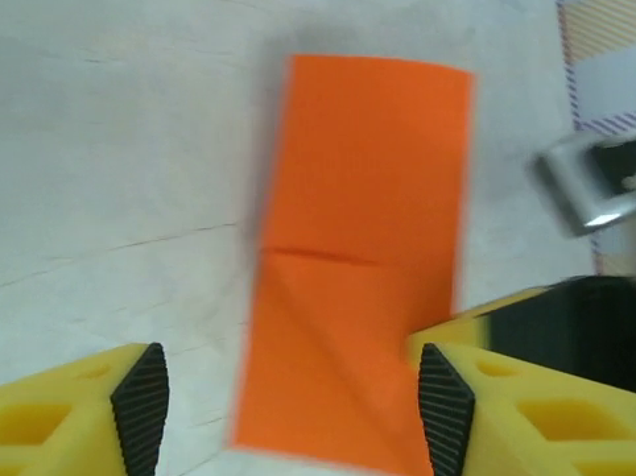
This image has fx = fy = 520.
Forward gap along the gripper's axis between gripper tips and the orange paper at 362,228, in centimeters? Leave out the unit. 14.2
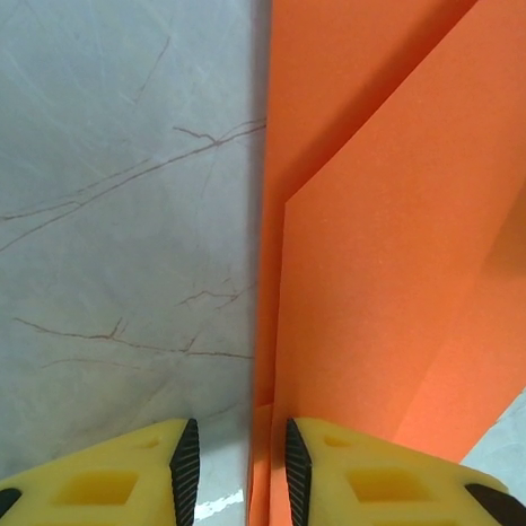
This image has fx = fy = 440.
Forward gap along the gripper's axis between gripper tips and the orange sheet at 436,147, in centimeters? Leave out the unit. 2.6
